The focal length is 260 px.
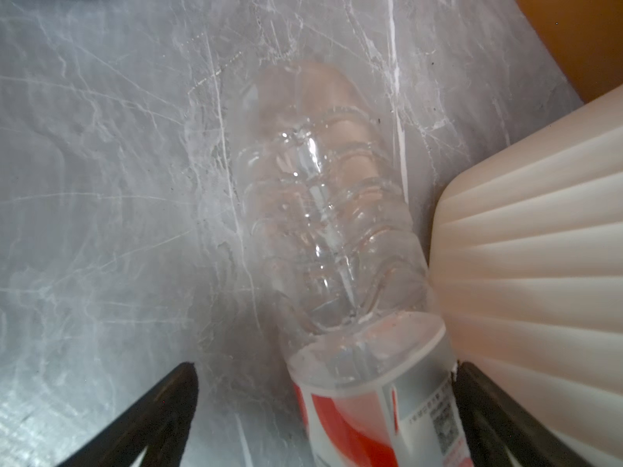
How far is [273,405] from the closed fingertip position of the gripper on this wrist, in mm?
53

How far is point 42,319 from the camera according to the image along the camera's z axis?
110 millimetres

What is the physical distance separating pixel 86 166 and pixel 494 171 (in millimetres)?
200

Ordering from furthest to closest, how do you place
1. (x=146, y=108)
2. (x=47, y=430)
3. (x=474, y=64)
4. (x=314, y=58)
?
(x=474, y=64), (x=314, y=58), (x=146, y=108), (x=47, y=430)

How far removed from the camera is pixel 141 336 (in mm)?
119

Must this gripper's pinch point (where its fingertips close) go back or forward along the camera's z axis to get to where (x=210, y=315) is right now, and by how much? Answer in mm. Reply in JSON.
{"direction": "forward", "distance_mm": 33}

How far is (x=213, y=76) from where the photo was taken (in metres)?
0.145

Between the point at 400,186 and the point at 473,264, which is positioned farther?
the point at 400,186

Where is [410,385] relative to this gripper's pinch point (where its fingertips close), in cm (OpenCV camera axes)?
(2.9, -0.1, -0.9)

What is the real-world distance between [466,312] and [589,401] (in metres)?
0.051

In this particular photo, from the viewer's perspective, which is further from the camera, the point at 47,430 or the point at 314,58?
the point at 314,58

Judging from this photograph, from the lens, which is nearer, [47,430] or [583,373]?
[583,373]

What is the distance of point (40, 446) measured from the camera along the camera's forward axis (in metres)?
0.105

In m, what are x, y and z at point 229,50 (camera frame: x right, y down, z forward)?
(-0.047, -0.099, 0.150)

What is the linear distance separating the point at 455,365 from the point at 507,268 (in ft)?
0.158

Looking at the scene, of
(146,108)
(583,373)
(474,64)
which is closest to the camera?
(583,373)

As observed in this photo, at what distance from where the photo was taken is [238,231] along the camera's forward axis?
0.453 feet

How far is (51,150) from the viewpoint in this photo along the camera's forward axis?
11.8 cm

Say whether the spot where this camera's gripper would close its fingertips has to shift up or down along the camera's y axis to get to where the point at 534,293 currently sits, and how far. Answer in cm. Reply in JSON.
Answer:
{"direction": "up", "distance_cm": 2.6}

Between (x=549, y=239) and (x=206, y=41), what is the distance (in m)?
0.190

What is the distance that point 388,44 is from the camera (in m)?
0.191

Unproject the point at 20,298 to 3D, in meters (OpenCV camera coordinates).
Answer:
(-0.113, 0.024, 0.109)

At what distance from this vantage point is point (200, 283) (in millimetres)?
129

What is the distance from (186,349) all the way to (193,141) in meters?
0.095

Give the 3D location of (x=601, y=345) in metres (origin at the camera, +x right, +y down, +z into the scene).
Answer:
(0.091, 0.033, 0.079)

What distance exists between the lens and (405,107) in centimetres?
18.8

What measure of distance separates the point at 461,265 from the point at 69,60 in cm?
21.3
